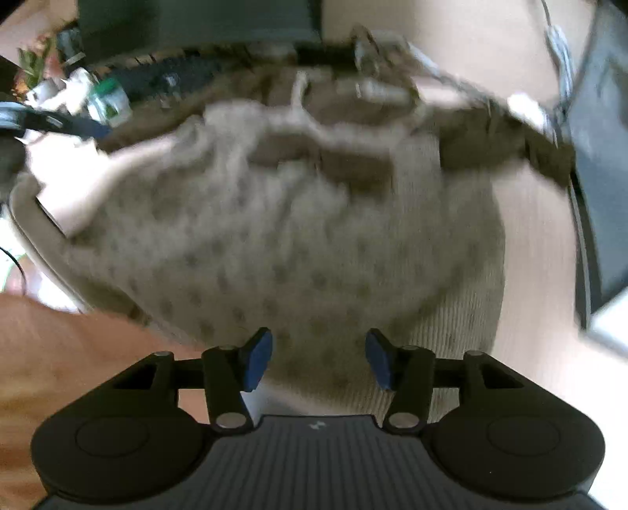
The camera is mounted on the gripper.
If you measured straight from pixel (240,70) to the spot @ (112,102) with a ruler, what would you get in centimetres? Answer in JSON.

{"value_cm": 25.3}

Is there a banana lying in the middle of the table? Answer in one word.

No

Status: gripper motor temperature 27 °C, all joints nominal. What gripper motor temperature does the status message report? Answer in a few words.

27 °C

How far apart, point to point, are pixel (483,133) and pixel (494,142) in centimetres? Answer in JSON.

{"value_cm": 1.7}

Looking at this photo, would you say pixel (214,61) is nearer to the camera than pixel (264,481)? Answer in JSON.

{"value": false}

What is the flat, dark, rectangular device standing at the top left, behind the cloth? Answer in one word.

Monitor

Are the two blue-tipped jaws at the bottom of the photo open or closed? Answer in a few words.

They are open

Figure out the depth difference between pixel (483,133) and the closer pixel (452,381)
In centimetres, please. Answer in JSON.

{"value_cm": 20.8}

